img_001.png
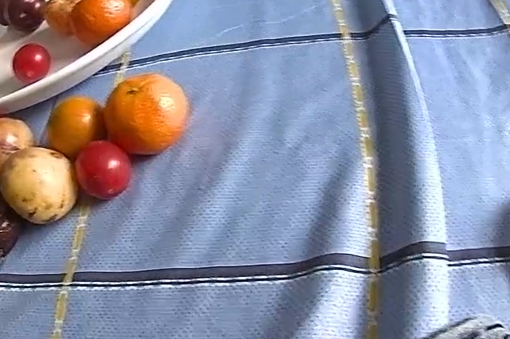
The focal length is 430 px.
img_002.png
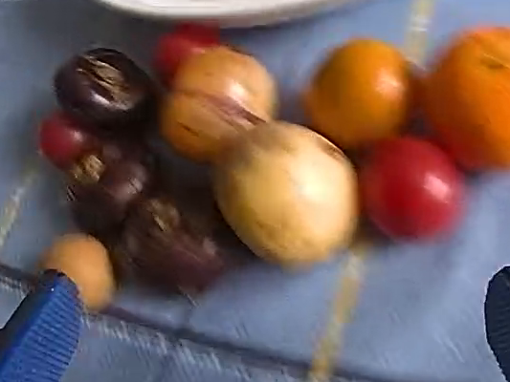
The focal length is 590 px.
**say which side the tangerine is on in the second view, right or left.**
Right

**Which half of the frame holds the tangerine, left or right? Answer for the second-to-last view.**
Left

